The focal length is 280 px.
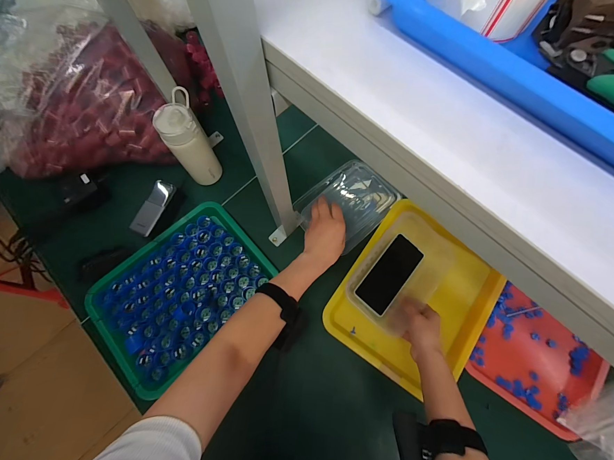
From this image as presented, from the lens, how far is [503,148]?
6.68 inches

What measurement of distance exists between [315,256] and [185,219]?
0.31m

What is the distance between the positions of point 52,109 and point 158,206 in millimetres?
302

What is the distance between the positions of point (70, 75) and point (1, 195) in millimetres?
338

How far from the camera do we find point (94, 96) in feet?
1.86

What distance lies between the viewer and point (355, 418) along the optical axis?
546 millimetres

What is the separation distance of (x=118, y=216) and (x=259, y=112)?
0.58 meters

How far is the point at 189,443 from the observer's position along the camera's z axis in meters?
0.23

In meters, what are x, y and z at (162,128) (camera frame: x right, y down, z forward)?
(-0.260, -0.182, 0.497)

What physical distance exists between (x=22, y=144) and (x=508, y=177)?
0.85m

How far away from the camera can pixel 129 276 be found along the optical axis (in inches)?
22.34

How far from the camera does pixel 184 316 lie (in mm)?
530

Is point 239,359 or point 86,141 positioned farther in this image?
point 86,141

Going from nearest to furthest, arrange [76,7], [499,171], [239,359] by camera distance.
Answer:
[499,171], [239,359], [76,7]

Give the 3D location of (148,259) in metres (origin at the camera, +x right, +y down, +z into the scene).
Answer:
(-0.332, 0.061, 0.577)

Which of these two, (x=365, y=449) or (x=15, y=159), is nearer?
(x=365, y=449)

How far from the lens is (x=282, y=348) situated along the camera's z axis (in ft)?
1.36

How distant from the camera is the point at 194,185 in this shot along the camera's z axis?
0.64m

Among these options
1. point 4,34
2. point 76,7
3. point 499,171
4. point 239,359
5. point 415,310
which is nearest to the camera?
point 499,171

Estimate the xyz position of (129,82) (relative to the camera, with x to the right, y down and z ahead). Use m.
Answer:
(-0.374, -0.310, 0.582)

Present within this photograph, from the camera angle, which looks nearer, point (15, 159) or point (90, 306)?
point (90, 306)

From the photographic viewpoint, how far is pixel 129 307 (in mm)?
543

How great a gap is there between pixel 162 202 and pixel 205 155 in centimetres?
14.2
